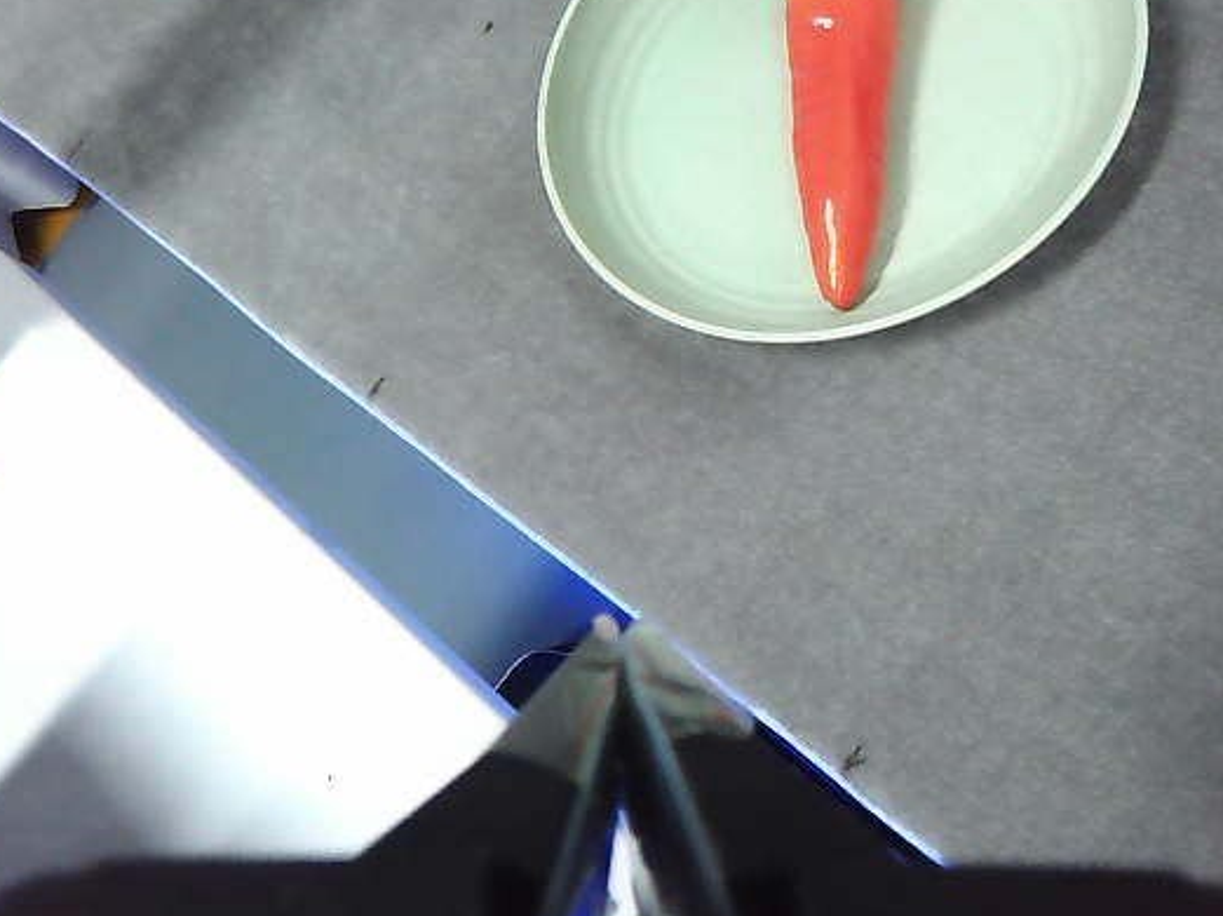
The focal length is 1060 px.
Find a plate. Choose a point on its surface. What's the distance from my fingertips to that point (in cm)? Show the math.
Where the fingertips would meet: at (623, 654), depth ~ 13.4 cm
Plate: at (665, 118), depth ~ 39.4 cm
Forward = object depth - fingertip depth = 39.4 - 13.4 = 26.0 cm
Right of the fingertips ~ 1.5 cm
Down from the fingertips ~ -14.9 cm
Straight-line distance = sqrt(forward**2 + right**2 + down**2) = sqrt(26.0**2 + 1.5**2 + (-14.9)**2) = 30.0 cm
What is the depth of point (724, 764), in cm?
9.5
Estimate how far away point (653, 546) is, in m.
0.347
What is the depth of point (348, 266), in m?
0.422
